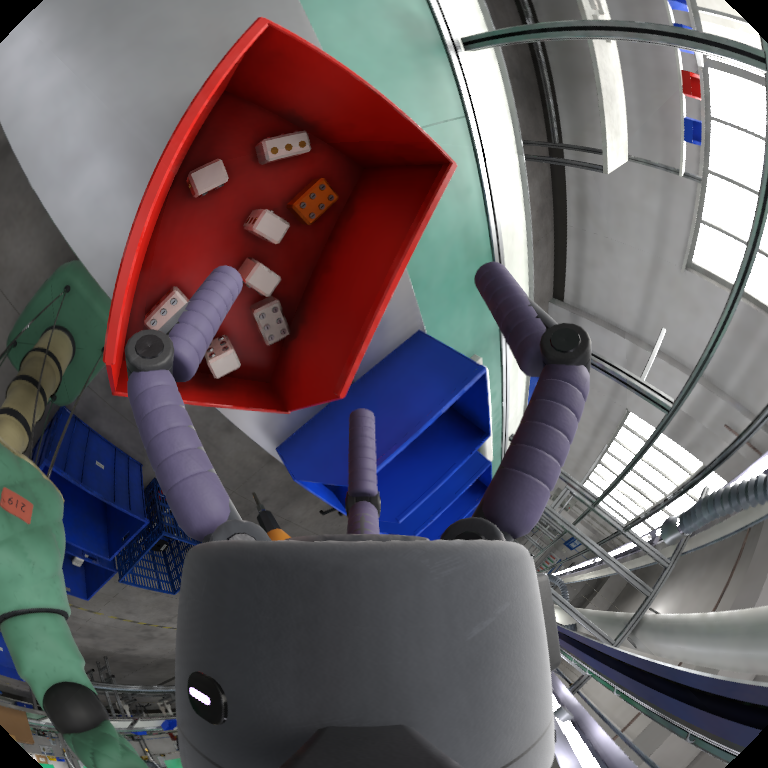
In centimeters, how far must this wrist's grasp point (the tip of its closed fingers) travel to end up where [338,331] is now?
9.7

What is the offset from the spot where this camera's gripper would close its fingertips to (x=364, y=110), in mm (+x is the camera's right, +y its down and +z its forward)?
(-1, -141, 6)

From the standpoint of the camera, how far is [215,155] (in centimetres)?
15.9

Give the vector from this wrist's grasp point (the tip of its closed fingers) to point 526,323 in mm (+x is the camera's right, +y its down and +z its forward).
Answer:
(50, 5, -49)

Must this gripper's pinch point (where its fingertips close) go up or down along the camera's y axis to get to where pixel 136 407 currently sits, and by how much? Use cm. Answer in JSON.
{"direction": "down", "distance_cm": 2.7}

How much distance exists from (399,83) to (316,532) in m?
3.140

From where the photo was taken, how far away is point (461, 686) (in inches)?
0.95

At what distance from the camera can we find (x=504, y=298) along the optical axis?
0.291 ft

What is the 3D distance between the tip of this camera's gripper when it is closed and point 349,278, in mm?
110

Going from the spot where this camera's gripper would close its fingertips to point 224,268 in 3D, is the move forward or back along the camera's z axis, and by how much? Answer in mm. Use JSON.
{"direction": "back", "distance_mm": 32}

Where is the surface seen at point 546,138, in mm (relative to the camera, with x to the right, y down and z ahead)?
(1492, -2253, 1926)

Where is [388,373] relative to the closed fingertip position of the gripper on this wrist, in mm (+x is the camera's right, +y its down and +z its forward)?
(16, 10, 229)

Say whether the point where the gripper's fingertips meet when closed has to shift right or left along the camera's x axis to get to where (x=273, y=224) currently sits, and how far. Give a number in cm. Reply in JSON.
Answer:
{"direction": "left", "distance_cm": 6.6}

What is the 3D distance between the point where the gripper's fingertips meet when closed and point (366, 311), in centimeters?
7.9

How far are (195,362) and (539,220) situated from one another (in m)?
3.235

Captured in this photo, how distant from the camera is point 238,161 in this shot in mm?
172

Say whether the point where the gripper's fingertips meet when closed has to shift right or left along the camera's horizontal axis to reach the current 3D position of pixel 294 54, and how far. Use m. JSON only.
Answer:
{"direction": "left", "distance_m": 0.035}

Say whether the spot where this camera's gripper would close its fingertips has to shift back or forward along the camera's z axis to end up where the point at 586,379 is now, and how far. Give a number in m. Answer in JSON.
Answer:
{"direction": "back", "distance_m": 0.064}

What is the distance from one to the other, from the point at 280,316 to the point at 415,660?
254mm

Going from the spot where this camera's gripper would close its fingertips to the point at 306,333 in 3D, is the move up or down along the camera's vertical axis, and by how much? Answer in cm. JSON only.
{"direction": "up", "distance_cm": 2.0}
